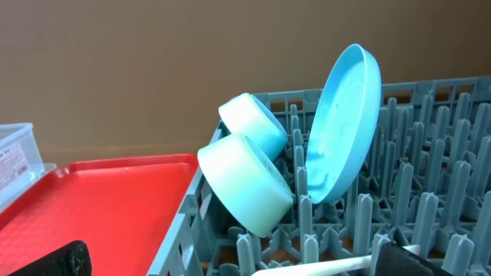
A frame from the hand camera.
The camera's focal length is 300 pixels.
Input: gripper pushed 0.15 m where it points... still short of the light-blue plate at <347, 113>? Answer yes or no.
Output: Yes
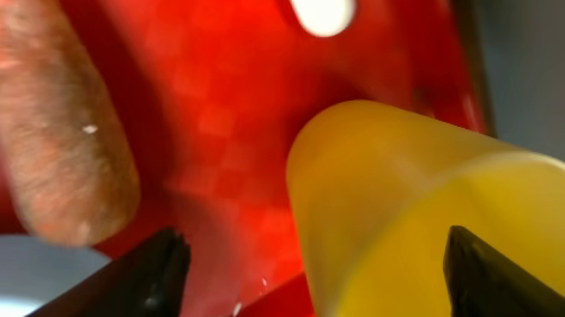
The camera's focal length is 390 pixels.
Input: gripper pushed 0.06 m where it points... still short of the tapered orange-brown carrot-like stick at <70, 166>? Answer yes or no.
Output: No
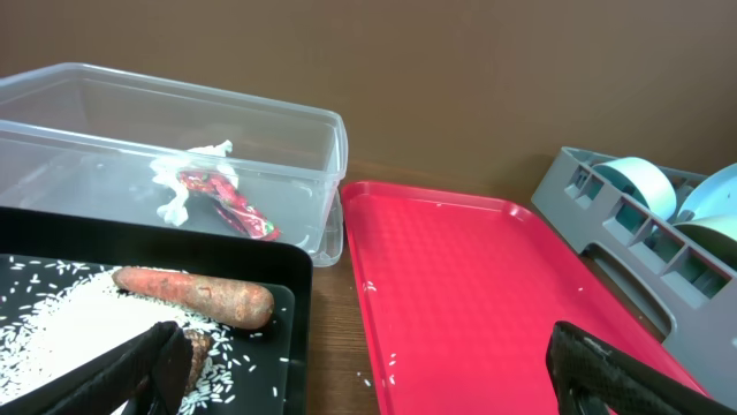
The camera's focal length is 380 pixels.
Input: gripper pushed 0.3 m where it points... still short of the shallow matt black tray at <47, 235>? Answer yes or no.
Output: No
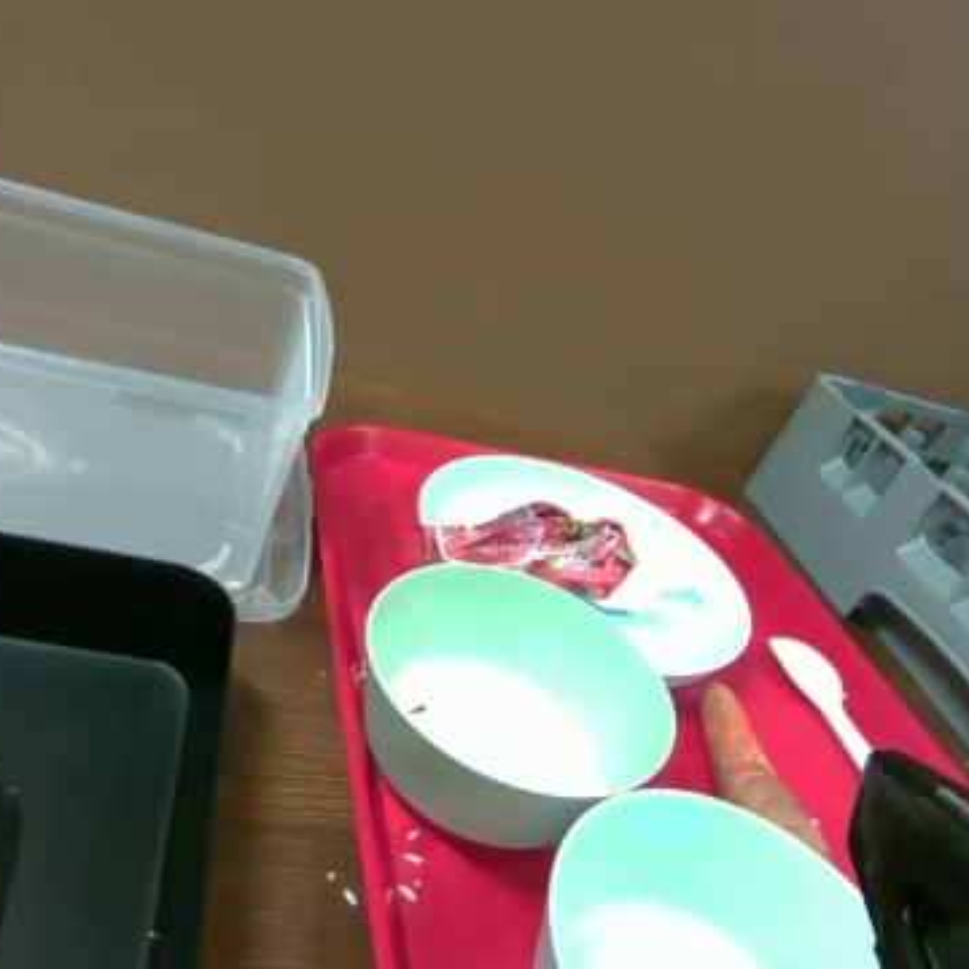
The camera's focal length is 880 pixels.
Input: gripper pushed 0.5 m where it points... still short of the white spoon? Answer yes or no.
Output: No
